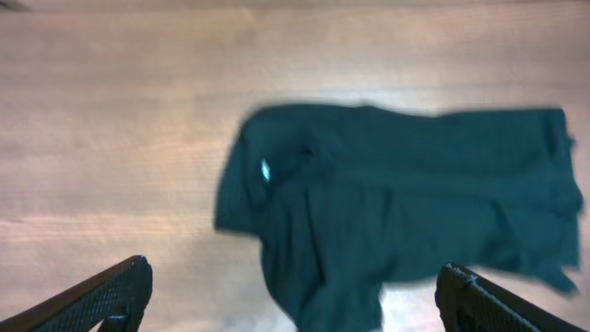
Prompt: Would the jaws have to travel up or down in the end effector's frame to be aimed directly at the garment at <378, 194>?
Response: down

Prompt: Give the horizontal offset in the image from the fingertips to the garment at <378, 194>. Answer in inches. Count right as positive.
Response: +5.2

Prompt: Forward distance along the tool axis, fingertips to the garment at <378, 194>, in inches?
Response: 13.5

